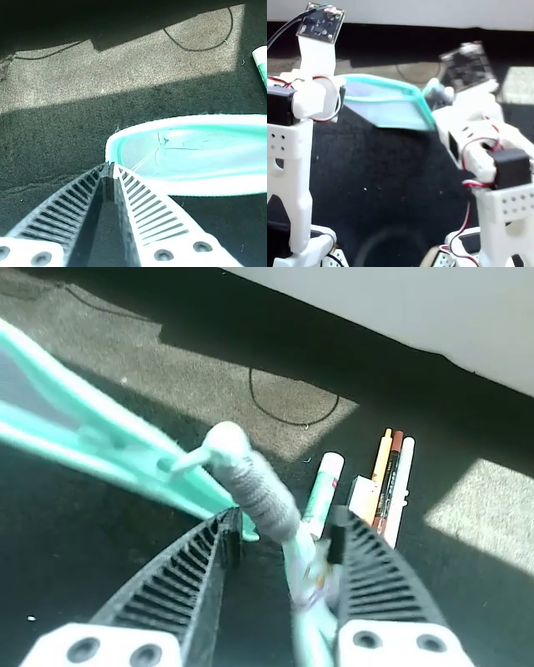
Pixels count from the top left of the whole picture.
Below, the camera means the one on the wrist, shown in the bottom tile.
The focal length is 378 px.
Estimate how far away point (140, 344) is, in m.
0.435
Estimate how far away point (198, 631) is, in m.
0.088
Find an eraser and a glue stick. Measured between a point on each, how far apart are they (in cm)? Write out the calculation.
Eraser: pixel (361, 500), depth ≈ 36.1 cm
Glue stick: pixel (321, 487), depth ≈ 36.5 cm
Gap across the image ≈ 3.9 cm
Depth gap = 36.5 - 36.1 = 0.4 cm
Total distance = √(gap across the image² + depth gap²) = √(3.9² + 0.4²) = 3.9 cm
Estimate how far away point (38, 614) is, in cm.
29.9
